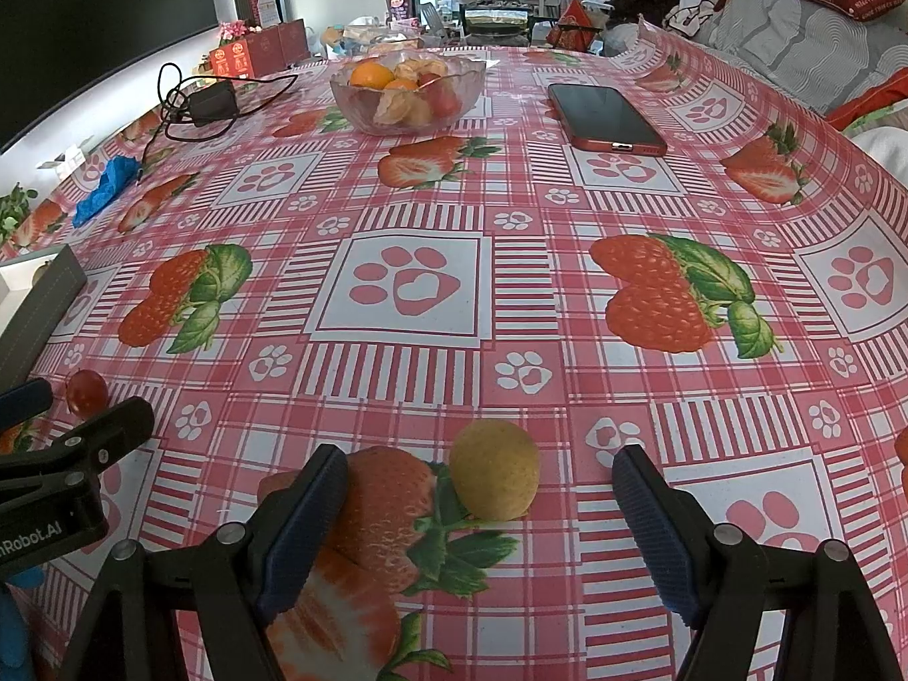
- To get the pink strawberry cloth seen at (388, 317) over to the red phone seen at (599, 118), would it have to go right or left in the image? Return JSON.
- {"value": "right"}
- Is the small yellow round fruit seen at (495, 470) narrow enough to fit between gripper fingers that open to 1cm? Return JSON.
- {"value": false}
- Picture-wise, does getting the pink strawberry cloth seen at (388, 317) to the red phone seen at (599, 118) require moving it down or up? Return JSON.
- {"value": "up"}
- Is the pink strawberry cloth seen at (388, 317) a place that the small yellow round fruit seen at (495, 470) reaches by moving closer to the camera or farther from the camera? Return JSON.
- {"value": "farther"}
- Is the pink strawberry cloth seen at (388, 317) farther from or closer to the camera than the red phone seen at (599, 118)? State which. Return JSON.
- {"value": "closer"}
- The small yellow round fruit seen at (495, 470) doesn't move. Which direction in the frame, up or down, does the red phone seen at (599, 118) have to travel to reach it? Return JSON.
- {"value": "down"}
